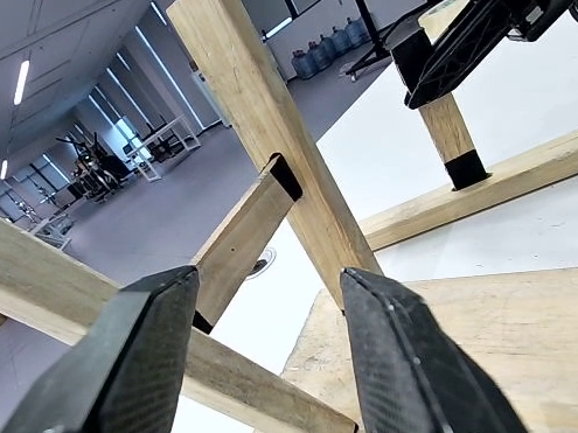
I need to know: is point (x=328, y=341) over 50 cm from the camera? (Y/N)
N
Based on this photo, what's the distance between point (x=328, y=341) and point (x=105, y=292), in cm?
16.3 cm
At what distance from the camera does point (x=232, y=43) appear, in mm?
199 mm
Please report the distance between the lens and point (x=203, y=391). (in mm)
128 mm
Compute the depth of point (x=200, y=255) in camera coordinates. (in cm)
15.7 cm
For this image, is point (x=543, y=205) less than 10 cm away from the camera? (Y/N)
N
